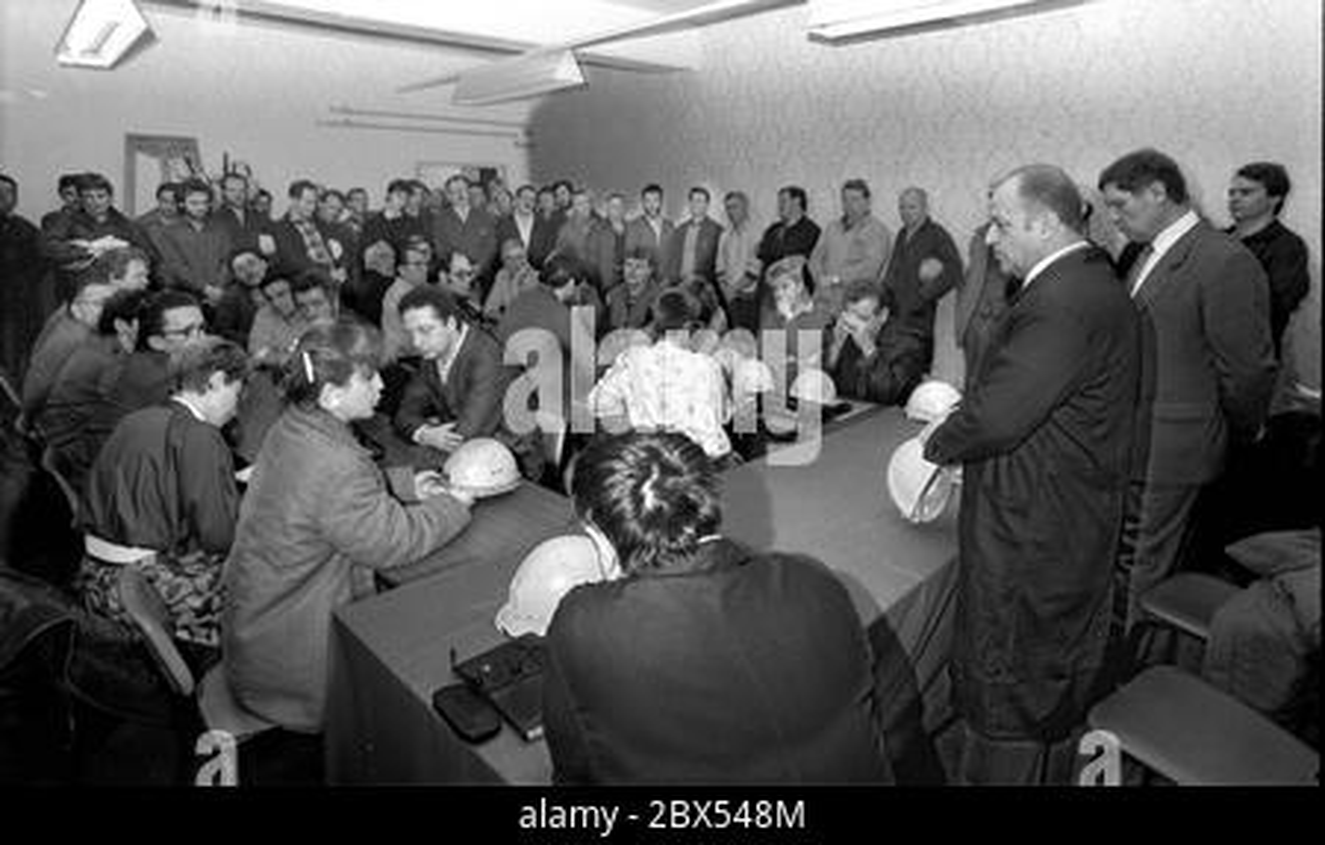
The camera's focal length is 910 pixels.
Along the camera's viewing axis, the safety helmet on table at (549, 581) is 1.69 m out.
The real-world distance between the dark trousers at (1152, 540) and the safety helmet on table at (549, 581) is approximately 1.76 m.
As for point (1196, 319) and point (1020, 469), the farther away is point (1196, 319).
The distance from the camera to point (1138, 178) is 2.32 m.
